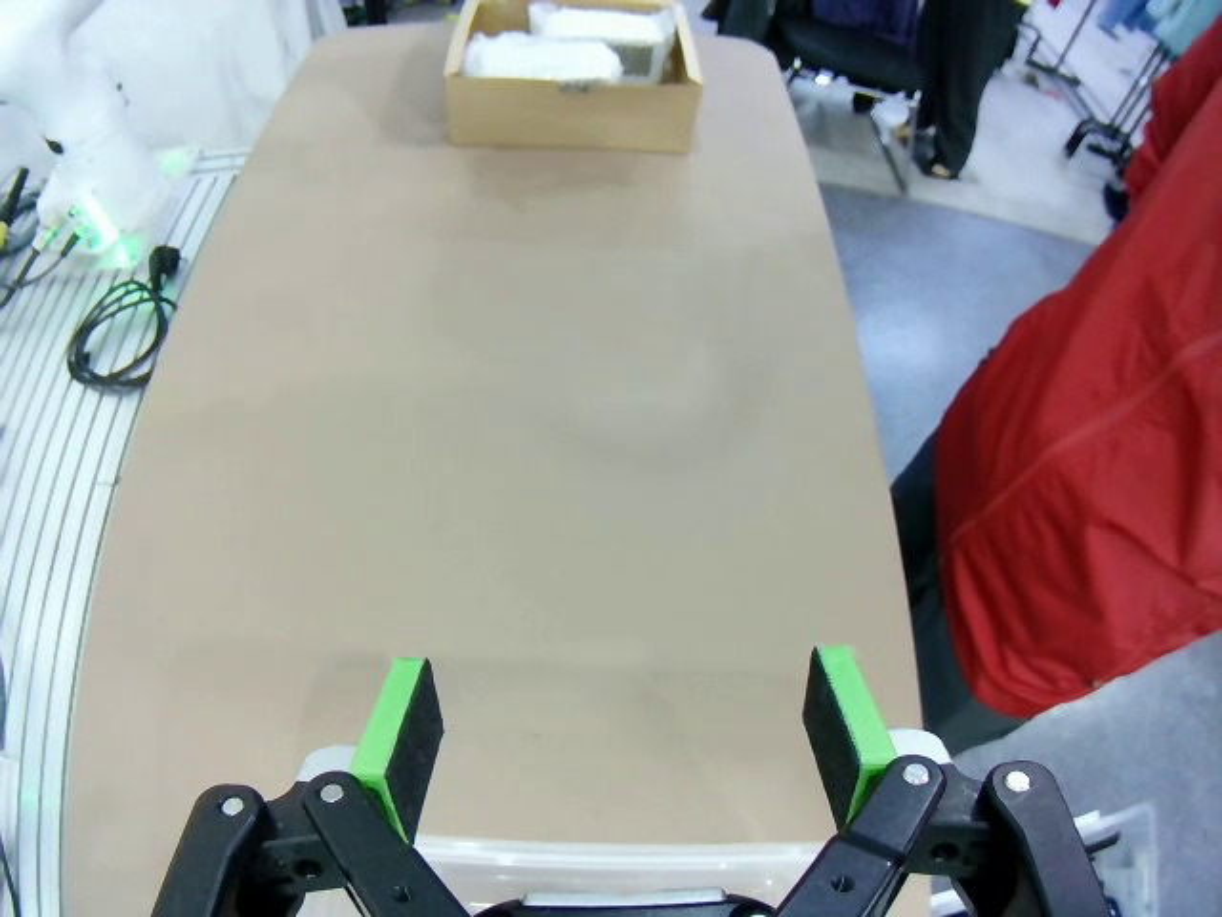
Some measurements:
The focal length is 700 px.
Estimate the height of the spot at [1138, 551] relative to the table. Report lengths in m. approx. 0.091 m
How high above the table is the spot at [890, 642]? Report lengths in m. approx. 0.000 m
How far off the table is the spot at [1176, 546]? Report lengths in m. approx. 0.124 m
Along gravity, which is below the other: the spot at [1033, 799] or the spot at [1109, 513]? the spot at [1109, 513]
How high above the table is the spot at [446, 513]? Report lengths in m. approx. 0.000 m
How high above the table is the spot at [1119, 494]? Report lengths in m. approx. 0.102 m
